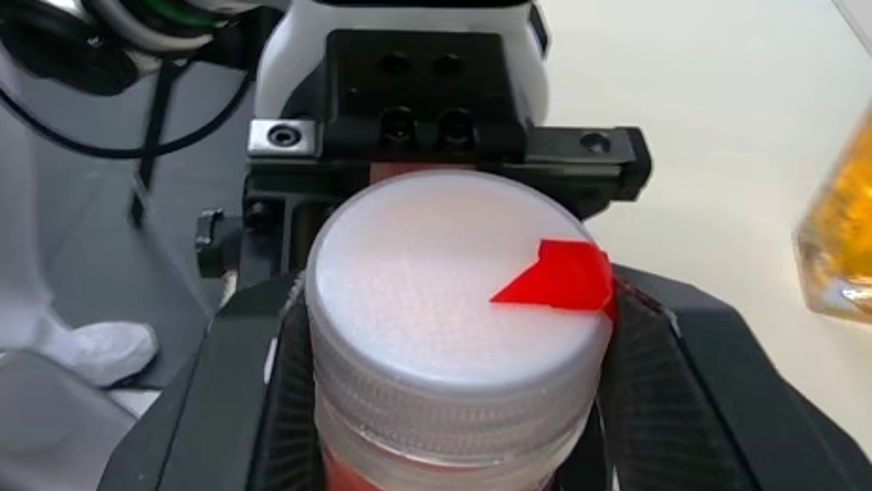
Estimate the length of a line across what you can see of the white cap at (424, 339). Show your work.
Physical span ≈ 3.5 cm
Endpoints: (313, 349), (610, 324)
Span in pixels = √((610 - 313)² + (349 - 324)²) = 298 px
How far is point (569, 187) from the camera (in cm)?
13.7
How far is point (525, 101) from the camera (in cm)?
14.6
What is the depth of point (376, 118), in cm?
13.1
